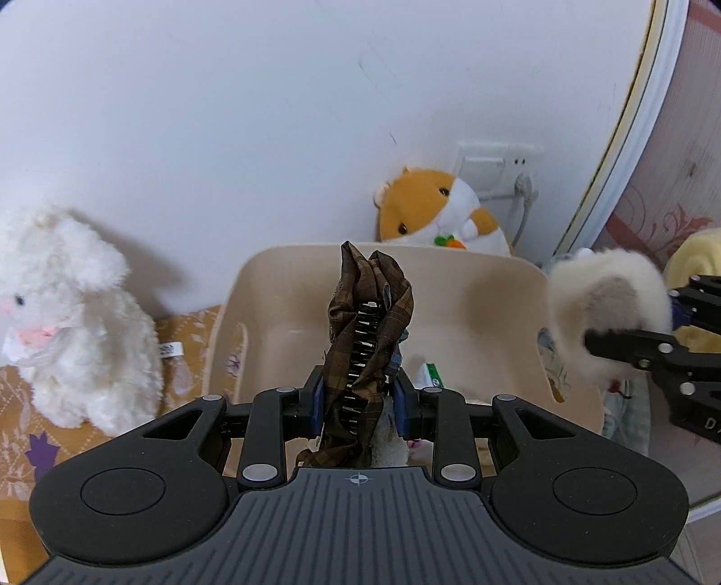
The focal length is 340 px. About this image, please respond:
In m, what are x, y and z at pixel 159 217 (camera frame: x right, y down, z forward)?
(-0.191, -0.074, 0.275)

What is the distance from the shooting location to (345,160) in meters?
0.320

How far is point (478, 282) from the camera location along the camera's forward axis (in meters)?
0.335

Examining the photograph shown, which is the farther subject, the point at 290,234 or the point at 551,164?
the point at 551,164

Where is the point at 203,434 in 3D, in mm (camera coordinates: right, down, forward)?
(-39, 35, 72)

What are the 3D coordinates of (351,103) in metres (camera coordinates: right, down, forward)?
(-0.007, -0.176, 0.274)

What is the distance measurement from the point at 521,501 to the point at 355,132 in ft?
1.051

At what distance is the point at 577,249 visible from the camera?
64.3cm

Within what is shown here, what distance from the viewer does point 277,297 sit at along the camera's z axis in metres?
0.326

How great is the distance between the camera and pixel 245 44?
7.71 inches

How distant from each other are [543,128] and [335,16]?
336mm

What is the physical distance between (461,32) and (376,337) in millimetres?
312

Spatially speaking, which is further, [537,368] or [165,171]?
[537,368]

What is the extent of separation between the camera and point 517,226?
524 mm

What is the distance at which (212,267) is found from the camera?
34.9 centimetres

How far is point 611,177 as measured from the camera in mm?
502

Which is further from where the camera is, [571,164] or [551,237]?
[551,237]

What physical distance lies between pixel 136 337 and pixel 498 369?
381 millimetres

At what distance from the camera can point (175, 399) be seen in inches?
11.85

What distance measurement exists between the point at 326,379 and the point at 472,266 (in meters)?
0.238

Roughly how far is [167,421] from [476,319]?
348 mm

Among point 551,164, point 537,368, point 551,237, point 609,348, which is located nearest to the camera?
point 609,348

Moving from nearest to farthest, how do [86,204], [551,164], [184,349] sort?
[86,204] → [184,349] → [551,164]
